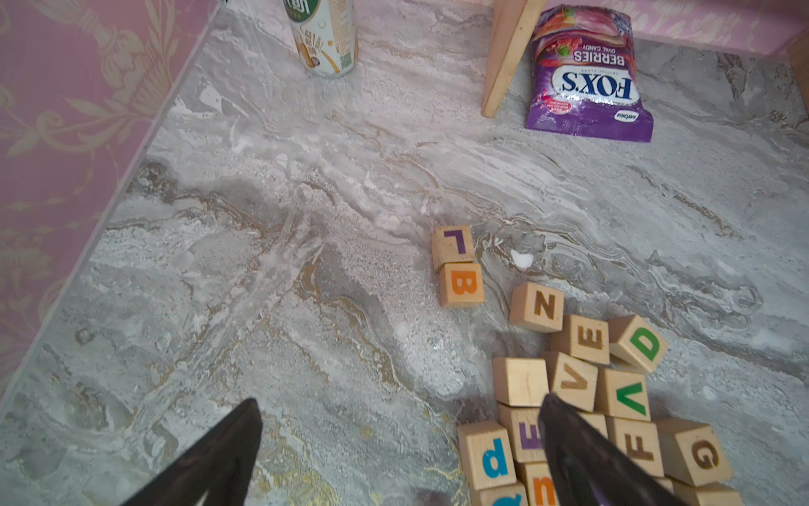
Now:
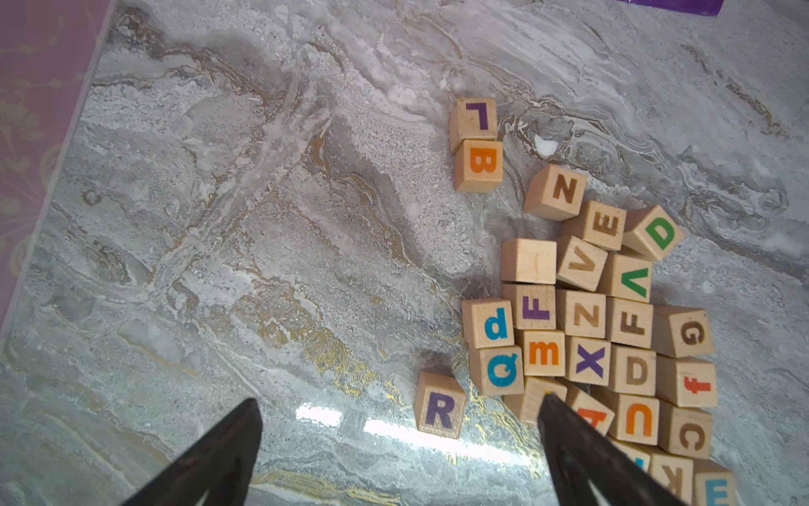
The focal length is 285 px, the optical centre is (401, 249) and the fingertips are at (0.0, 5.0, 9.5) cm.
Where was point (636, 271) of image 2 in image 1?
[630, 386]
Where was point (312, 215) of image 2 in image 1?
[302, 341]
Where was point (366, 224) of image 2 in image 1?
[356, 346]
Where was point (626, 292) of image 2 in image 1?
[624, 410]
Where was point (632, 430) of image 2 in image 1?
out of view
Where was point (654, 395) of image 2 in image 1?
out of view
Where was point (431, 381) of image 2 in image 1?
out of view
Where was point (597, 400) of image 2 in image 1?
out of view
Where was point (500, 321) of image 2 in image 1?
[499, 454]
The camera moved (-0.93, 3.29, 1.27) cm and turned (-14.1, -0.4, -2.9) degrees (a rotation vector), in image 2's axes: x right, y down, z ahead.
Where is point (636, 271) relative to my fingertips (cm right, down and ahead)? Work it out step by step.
Match in image 1: (630, 386)
Lens distortion: small, but non-square pixels can throw off triangulation
Estimated depth ≈ 20.7 cm
Right of the camera ≈ 17.2 cm
Down from the camera ≈ 1.5 cm
From the fingertips = (right, down, depth) − fingertips = (17.2, 1.5, 20.7) − (0.0, 5.0, 9.5) = (17.2, -3.5, 11.2) cm
Is that point where the fingertips would close? no
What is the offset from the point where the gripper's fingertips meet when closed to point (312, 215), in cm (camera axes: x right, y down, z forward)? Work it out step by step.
Match in image 1: (302, 341)
Lens distortion: small, but non-square pixels can throw off triangulation
Estimated depth ≈ 23.0 cm
Right of the camera = (x − centre x) × depth / focal length = (312 − 401) × 23.0 / 285 = -7.2 cm
Down from the camera = (y − centre y) × depth / focal length = (215 − 249) × 23.0 / 285 = -2.7 cm
From the fingertips = (right, down, depth) − fingertips = (-7.2, -2.7, 23.0) − (0.0, 5.0, 9.5) = (-7.2, -7.7, 13.5) cm
Is that point where the fingertips would close? no
